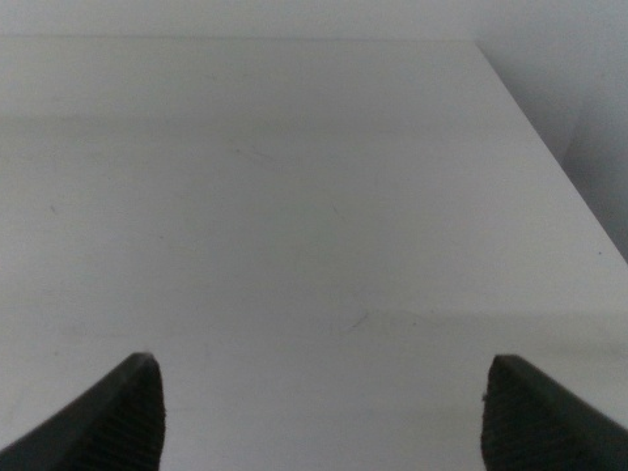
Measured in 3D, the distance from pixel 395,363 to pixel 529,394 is 18.2 centimeters.
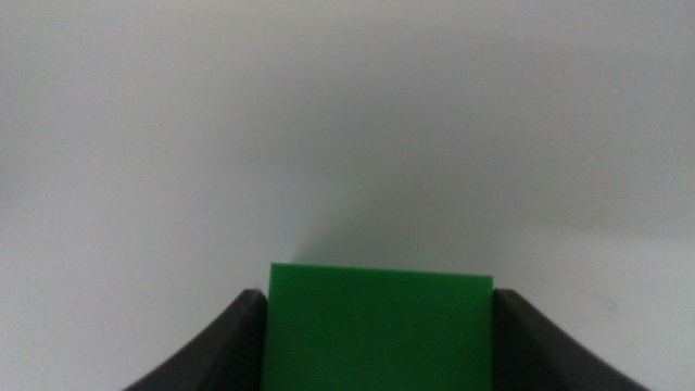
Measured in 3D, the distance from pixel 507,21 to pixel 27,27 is 16.6 centimeters.
